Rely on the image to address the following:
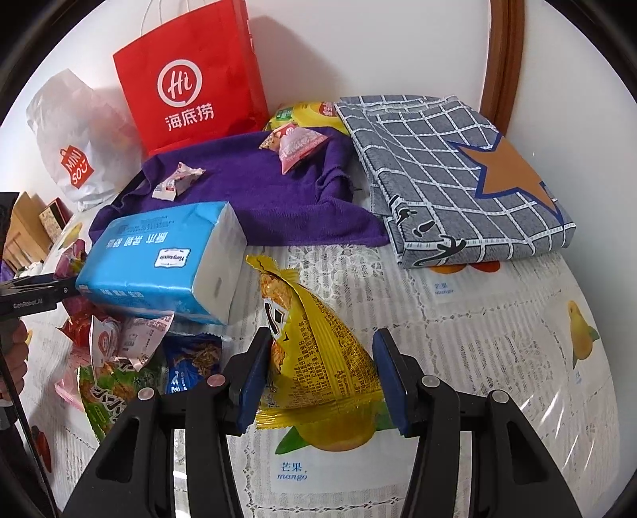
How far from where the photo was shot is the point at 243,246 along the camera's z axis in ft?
0.700

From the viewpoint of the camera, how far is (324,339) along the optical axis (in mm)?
97

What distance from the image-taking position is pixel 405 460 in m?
0.107

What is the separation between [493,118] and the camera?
357 millimetres

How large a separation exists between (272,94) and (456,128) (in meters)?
0.333

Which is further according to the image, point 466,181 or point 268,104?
point 268,104

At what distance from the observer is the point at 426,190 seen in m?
0.209

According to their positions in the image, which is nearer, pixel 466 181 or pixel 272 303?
pixel 272 303

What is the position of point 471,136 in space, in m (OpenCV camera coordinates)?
(0.226, -0.207, 0.285)

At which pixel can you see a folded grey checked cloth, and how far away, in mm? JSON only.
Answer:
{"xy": [457, 171], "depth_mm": 255}

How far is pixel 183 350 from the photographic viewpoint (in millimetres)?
146

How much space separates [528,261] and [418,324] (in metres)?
0.157

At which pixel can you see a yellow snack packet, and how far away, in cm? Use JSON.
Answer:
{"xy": [318, 351], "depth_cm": 9.4}

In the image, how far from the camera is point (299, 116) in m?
0.339

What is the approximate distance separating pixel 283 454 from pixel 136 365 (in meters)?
0.121

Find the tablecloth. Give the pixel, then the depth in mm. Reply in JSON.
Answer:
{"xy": [477, 339], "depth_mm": 152}

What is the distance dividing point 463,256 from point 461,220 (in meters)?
0.033

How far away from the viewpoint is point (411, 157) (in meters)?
0.259

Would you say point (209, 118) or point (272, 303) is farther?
point (209, 118)

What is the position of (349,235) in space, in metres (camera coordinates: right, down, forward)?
(0.023, -0.031, 0.213)

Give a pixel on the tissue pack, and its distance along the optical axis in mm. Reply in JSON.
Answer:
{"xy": [159, 255], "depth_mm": 142}
